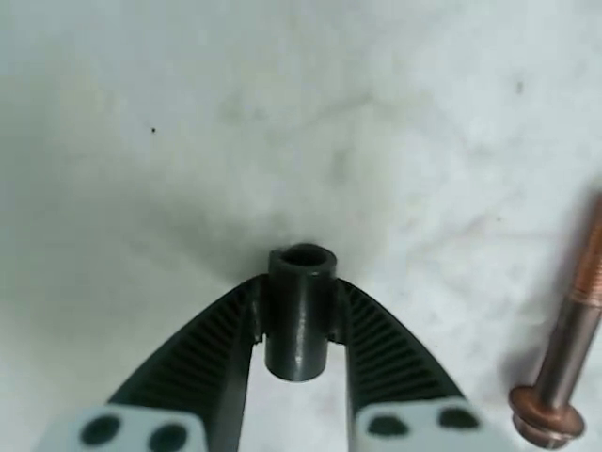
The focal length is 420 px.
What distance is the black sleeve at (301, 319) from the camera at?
approx. 11.4 cm
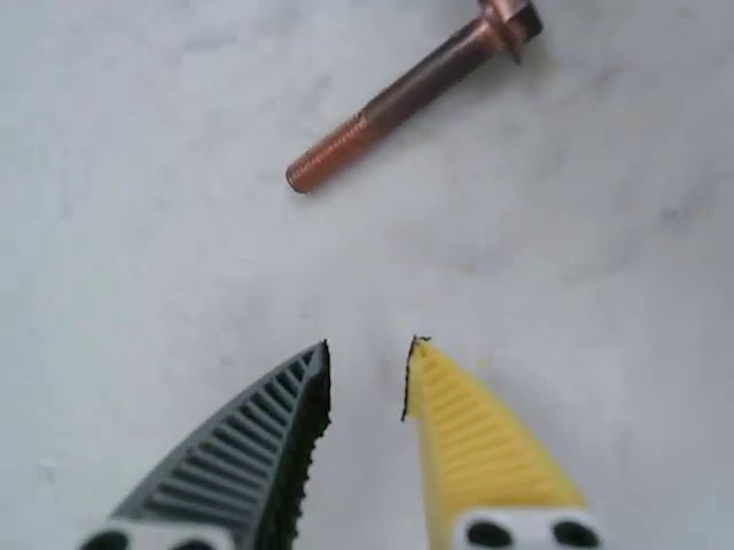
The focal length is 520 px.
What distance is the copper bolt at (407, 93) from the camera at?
approx. 13.8 cm
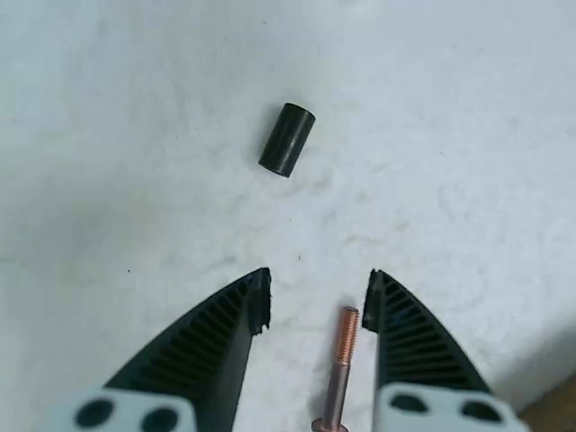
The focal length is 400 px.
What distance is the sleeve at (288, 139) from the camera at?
approx. 19.9 cm
